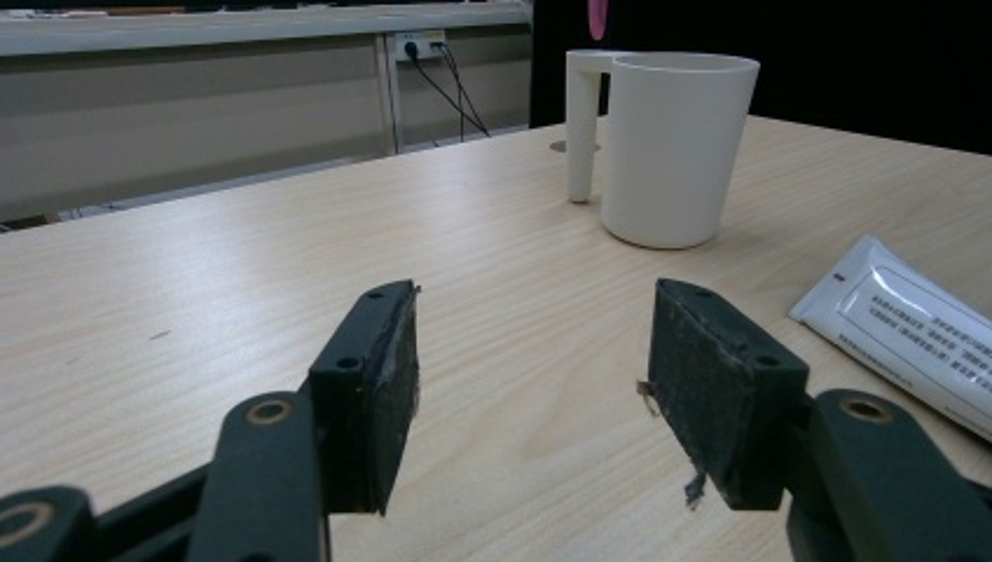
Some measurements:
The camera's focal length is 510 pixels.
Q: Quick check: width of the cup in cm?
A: roughly 10.6 cm
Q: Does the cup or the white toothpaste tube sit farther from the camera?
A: the cup
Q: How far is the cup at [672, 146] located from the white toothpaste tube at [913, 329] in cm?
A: roughly 13.1 cm
